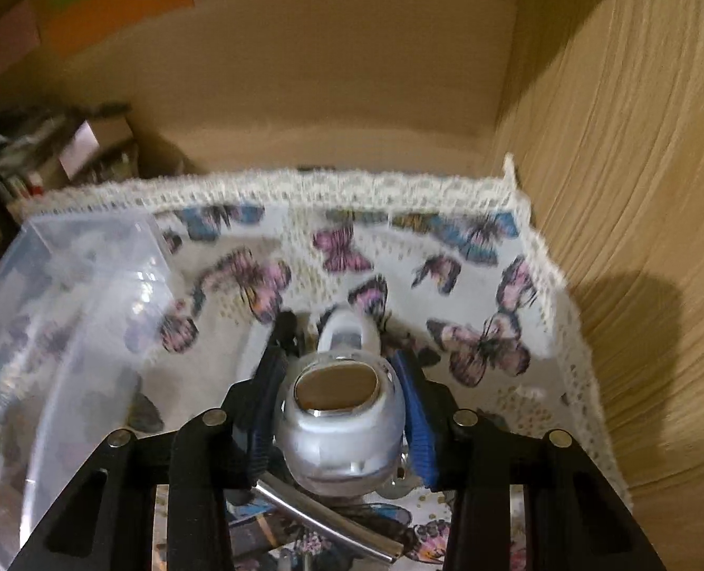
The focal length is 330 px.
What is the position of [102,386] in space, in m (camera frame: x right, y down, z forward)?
(-0.180, 0.075, 0.176)

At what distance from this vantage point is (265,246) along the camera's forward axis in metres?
0.26

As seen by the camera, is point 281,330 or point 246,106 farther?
point 246,106

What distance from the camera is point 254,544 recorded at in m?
0.12

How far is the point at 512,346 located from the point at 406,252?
0.363ft

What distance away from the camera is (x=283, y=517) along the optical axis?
140mm

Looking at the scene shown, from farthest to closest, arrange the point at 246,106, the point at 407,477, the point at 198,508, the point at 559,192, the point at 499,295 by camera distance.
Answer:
the point at 246,106, the point at 499,295, the point at 559,192, the point at 407,477, the point at 198,508

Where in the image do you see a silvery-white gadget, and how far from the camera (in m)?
(340, 424), 0.084 m

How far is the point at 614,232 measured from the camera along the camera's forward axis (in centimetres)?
14.3

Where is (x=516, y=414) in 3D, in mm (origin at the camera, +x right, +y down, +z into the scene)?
(106, 83, 178)

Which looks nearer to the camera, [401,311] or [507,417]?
[507,417]

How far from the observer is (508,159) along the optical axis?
0.804 ft

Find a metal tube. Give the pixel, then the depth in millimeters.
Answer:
(330,519), 133 millimeters

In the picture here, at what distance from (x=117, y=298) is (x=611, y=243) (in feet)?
1.19

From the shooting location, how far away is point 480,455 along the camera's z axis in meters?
0.06

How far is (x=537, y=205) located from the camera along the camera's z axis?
0.760ft

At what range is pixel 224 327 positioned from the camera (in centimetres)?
21.6

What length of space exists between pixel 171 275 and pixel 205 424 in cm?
18.8

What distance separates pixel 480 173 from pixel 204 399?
14.28 inches
